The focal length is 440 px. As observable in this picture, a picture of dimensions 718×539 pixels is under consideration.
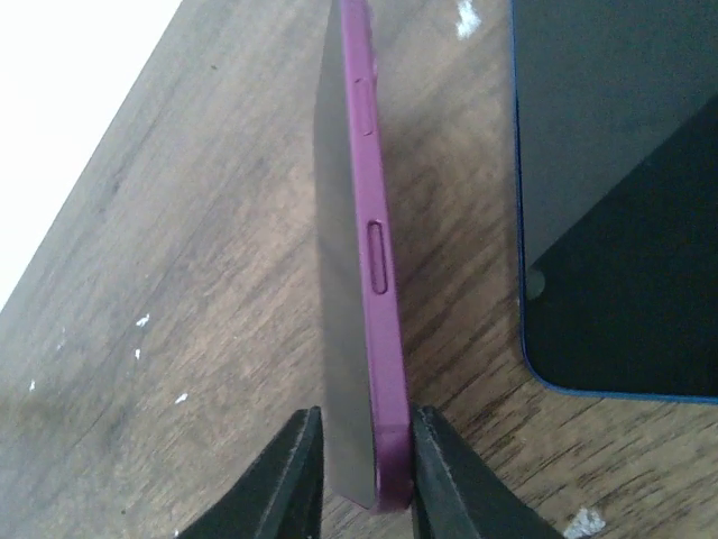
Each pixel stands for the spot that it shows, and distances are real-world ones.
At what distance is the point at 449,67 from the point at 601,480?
5.38 inches

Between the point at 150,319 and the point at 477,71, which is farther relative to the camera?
the point at 150,319

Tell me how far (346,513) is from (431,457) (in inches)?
3.29

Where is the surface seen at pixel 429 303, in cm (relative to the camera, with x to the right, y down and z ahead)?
(2.1, 1.0, 14.0)

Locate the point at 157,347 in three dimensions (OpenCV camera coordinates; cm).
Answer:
(-11.5, 4.1, 24.4)

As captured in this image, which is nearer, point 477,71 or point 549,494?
point 549,494

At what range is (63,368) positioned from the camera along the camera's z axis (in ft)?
1.078

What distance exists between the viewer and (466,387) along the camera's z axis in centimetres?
12.6

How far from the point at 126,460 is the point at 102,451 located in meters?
0.033

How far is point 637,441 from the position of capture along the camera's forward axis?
97mm

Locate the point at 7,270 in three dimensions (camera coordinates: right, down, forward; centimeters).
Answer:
(-37.6, -0.3, 45.8)

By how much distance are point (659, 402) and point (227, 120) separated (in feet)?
0.806

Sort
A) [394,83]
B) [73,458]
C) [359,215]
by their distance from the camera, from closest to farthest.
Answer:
1. [359,215]
2. [394,83]
3. [73,458]

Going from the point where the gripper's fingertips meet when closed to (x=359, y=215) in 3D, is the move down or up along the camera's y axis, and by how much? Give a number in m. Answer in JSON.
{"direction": "up", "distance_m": 0.046}

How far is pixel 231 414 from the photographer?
0.189m

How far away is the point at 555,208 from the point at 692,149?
1.21 inches

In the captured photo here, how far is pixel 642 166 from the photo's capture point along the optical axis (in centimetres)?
10.3

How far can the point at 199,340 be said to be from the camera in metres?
0.219

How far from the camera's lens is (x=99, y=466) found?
0.837ft

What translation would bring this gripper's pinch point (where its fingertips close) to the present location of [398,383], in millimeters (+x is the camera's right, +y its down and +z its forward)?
(6, -15, -16)

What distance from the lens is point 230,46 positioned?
277 millimetres

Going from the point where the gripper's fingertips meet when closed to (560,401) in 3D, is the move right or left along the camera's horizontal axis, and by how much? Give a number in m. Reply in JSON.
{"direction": "right", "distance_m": 0.049}

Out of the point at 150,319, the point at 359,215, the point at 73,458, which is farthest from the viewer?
the point at 73,458

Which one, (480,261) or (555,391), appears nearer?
(555,391)

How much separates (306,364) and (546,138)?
0.113 meters

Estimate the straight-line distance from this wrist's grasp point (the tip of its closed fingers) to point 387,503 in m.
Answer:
0.018

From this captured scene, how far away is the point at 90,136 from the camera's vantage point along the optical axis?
401mm
